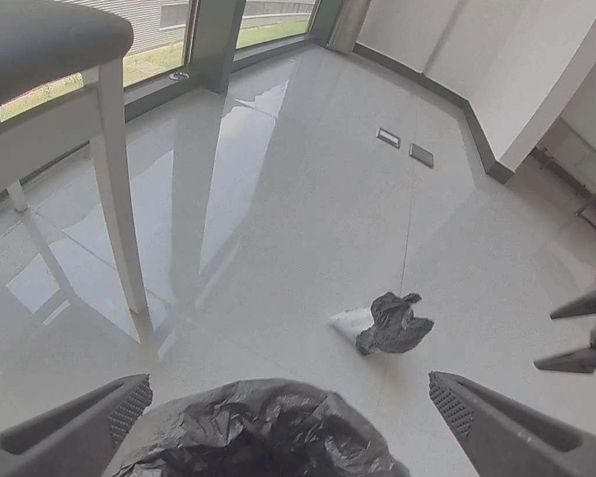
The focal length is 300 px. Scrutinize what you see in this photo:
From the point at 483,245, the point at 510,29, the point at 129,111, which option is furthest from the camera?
the point at 510,29

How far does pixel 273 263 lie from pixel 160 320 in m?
0.257

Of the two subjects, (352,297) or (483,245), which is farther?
(483,245)

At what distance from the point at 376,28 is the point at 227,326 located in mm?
2565

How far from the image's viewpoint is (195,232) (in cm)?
61.6

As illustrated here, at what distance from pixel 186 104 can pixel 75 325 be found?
0.799 meters

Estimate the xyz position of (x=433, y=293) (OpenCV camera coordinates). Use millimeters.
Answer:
(349, 142, 732)

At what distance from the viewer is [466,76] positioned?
2.127 m

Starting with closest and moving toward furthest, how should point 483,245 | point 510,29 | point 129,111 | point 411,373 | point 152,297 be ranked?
point 152,297 → point 411,373 → point 129,111 → point 483,245 → point 510,29

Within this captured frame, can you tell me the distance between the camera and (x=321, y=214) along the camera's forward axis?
78.7 centimetres

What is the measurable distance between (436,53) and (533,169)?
1210 millimetres

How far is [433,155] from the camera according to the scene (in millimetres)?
1309

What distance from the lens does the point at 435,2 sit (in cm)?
183.2

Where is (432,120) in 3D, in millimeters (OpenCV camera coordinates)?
(834, -719, 1703)

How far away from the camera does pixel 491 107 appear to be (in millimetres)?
1703

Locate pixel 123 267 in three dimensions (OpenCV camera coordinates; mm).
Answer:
(-234, 40, 364)

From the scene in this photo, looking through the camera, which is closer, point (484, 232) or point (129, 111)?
point (129, 111)

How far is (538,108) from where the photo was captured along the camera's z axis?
1142 millimetres

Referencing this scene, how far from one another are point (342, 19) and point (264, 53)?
3.234 feet

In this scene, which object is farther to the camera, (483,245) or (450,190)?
(450,190)

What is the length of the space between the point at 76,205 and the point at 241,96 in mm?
780

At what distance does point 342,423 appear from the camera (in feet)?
0.779

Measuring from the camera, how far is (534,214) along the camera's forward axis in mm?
1371
